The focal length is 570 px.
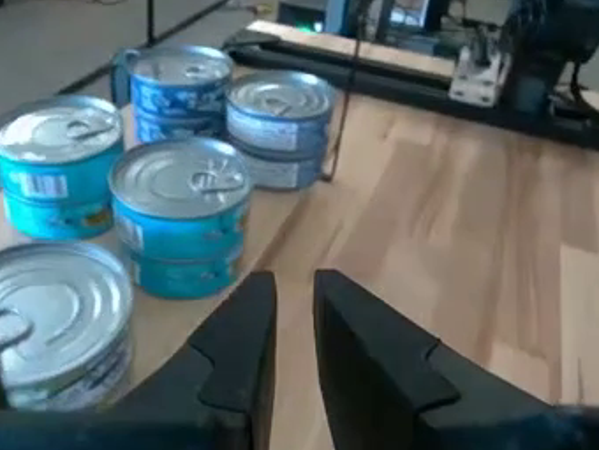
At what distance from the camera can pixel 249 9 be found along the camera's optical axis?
11.982 feet

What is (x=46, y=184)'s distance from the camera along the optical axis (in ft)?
1.109

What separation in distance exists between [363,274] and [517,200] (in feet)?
0.659

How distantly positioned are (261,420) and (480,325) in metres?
0.378

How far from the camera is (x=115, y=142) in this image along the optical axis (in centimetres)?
35.7

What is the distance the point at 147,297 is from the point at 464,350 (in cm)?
21.5

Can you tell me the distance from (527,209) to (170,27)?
310.3cm

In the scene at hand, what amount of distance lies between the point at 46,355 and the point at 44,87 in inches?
103.85

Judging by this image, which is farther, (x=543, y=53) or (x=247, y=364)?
(x=543, y=53)

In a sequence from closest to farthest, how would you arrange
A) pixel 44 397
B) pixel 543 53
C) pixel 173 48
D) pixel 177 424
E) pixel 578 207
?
pixel 177 424 → pixel 44 397 → pixel 173 48 → pixel 578 207 → pixel 543 53

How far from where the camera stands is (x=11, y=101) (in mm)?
2383

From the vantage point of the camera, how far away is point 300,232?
48.3 cm

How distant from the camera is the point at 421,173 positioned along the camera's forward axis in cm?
58.0

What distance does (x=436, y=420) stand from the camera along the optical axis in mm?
58

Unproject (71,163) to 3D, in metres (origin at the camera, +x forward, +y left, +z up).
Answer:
(0.336, 0.140, 0.038)

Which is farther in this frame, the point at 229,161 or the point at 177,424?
the point at 229,161

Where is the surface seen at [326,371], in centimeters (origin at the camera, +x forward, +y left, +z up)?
(9.5, -0.4, -2.4)

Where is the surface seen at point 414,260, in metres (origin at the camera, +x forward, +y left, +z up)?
(0.471, -0.091, -0.028)

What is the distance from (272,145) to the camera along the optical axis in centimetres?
42.0

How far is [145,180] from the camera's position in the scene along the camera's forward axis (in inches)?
12.93

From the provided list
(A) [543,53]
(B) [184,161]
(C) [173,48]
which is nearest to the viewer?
(B) [184,161]

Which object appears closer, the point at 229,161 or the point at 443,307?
the point at 229,161
